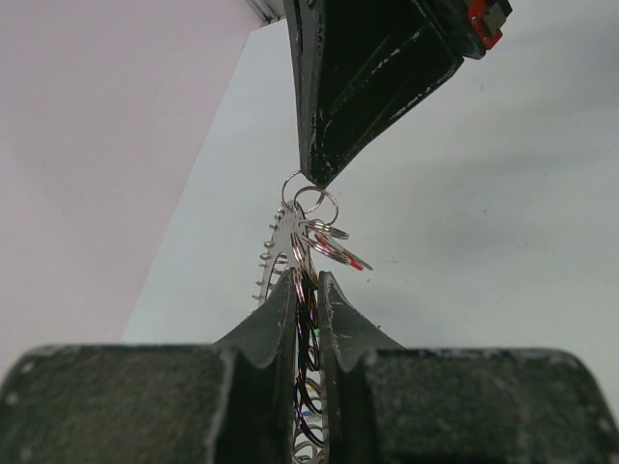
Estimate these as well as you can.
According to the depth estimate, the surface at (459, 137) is 440 millimeters from the camera.
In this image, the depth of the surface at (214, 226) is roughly 648 millimeters.
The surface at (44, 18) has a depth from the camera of 557 millimeters.
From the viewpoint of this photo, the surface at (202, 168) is 742 millimeters away.
